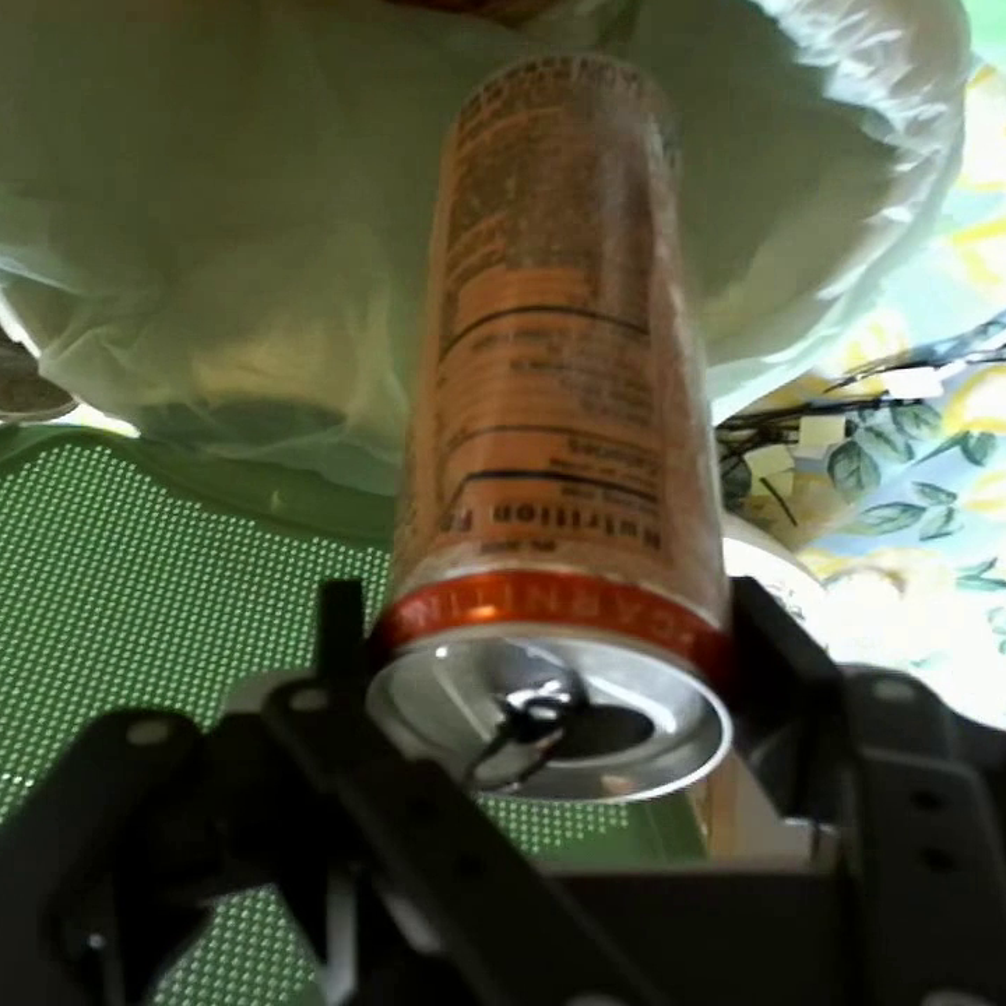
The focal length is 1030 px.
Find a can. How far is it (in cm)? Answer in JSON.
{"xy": [558, 365], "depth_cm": 15.5}
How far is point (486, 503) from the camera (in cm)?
14.5
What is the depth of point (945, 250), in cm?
48.8
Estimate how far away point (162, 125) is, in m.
0.35
